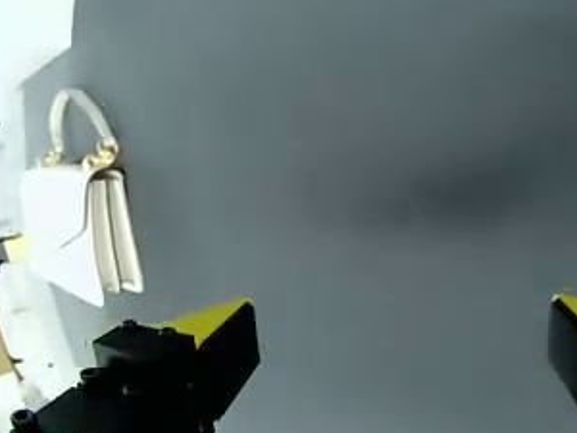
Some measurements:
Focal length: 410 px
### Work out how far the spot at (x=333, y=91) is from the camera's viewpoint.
23.1 centimeters

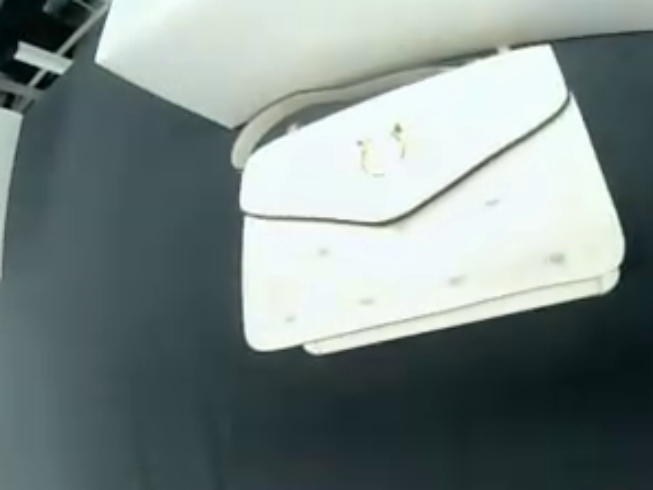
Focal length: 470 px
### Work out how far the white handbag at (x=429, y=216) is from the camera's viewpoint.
21.3 centimeters

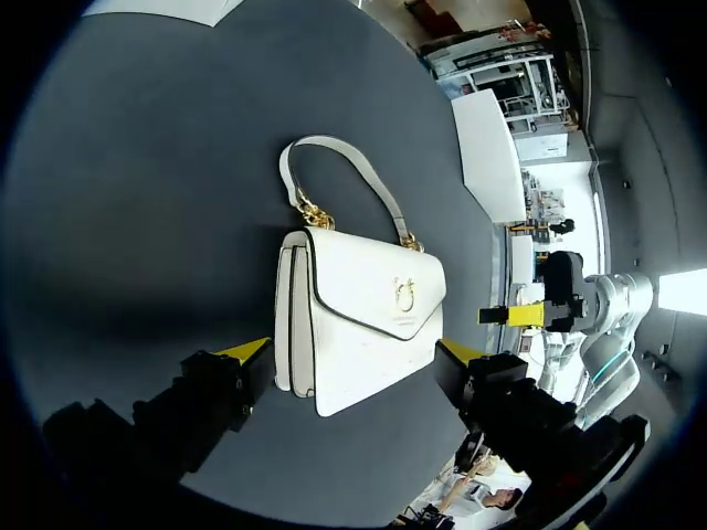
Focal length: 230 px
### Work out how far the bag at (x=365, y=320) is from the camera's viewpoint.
17.8 centimeters

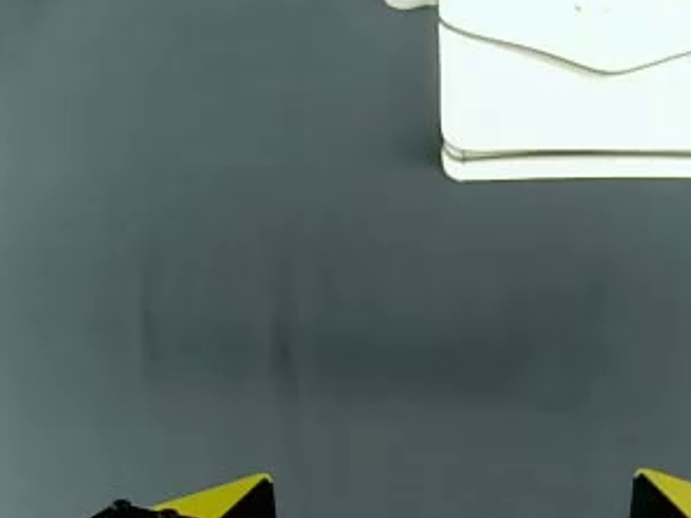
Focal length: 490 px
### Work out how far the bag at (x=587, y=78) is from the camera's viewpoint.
24.8 centimeters

